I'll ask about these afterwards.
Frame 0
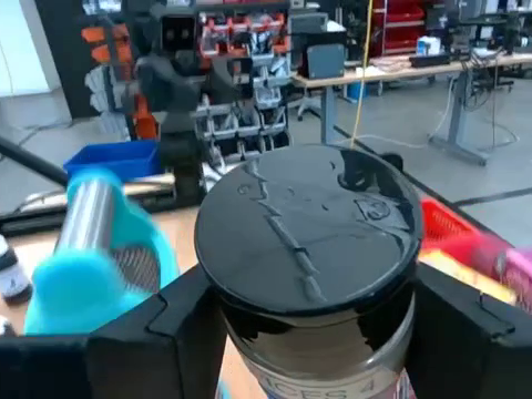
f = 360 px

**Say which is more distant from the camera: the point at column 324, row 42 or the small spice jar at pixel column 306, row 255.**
The point at column 324, row 42 is deeper.

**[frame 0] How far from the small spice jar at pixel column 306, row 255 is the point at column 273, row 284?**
They're about 0.8 centimetres apart.

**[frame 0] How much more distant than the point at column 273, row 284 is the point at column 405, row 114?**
Roughly 397.9 centimetres farther from the camera.

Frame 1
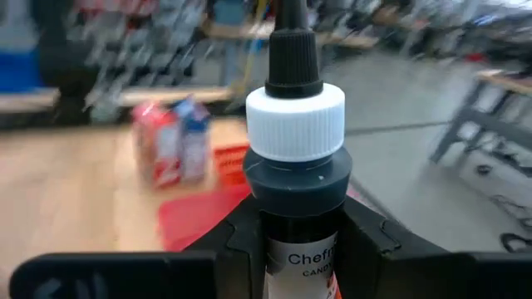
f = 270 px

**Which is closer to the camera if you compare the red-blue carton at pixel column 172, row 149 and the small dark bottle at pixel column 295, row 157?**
The small dark bottle is nearer.

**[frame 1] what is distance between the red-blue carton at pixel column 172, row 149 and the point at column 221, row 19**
That's roughly 188.7 centimetres.

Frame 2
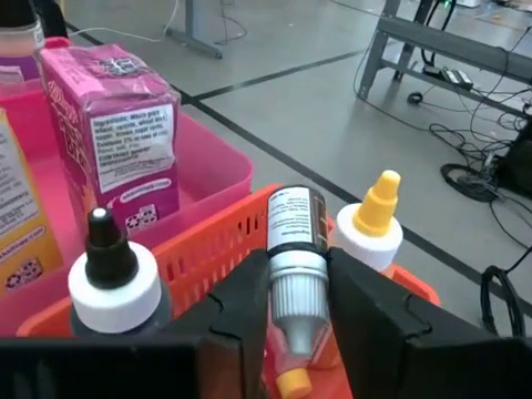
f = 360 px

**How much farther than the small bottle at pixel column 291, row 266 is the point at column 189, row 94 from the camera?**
Looks like 218.5 centimetres.

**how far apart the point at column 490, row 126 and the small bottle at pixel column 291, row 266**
Roughly 283.1 centimetres in a straight line.

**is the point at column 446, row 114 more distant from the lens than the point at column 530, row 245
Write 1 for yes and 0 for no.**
1

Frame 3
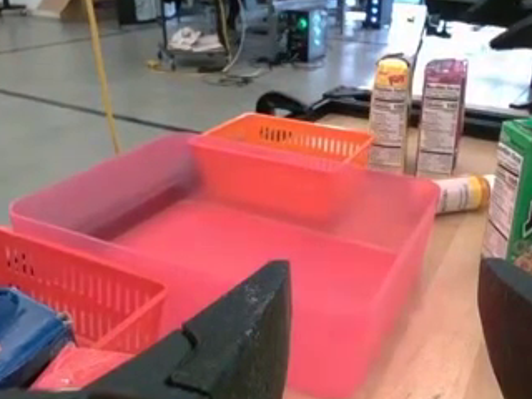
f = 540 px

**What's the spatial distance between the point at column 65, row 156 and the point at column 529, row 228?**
They're about 266.3 centimetres apart.

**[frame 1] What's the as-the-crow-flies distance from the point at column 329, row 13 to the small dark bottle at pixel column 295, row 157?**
Just about 344.5 centimetres.

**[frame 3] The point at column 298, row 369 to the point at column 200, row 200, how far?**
Roughly 25.6 centimetres.

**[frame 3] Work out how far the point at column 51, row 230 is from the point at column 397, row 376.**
Around 22.6 centimetres.

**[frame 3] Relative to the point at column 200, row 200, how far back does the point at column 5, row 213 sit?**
Estimated 172.4 centimetres.

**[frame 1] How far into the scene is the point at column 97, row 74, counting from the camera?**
Somewhere near 54.4 centimetres.

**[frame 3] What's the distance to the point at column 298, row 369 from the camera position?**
It's about 29.0 centimetres away.

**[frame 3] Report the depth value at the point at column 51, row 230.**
Estimated at 34.4 centimetres.

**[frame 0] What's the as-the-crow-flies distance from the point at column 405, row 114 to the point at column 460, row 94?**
I'd say 137.9 centimetres.

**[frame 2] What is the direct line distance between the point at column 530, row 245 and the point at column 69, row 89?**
Best guess: 190.6 centimetres.

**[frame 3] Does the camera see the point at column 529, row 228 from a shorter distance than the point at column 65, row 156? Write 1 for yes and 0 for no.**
1

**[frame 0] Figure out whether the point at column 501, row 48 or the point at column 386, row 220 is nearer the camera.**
The point at column 386, row 220 is nearer.

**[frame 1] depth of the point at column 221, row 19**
The point at column 221, row 19 sits about 200.8 centimetres away.

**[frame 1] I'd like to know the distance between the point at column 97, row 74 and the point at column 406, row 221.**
Estimated: 180.4 centimetres.

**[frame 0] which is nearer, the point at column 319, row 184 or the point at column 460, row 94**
The point at column 319, row 184 is closer.

